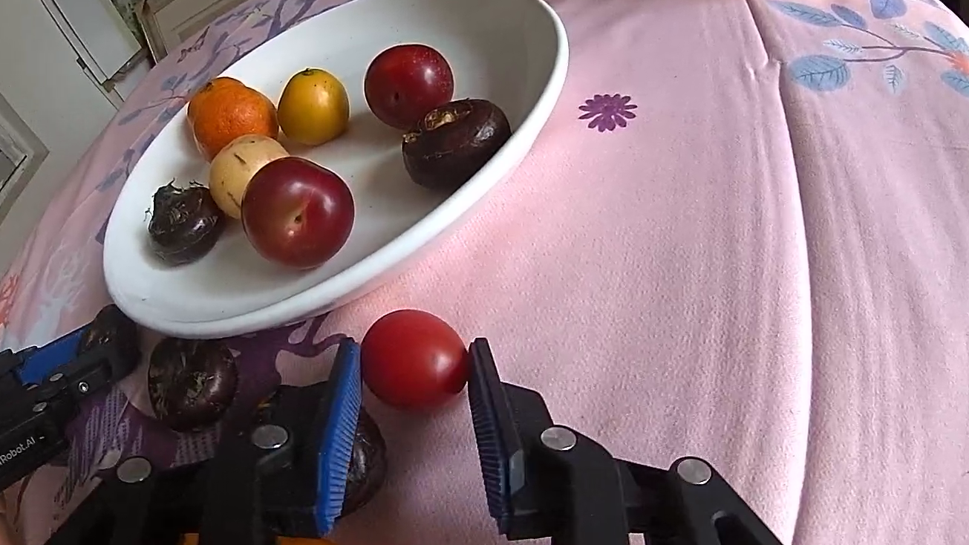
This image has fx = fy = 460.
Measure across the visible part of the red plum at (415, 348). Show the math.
Real size ≈ 2.9 cm
Endpoints: (415, 309), (415, 411)
Apparent size = 411 − 309 = 102 px
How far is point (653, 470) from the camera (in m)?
0.068
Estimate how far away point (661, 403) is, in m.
0.104
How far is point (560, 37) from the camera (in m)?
0.163
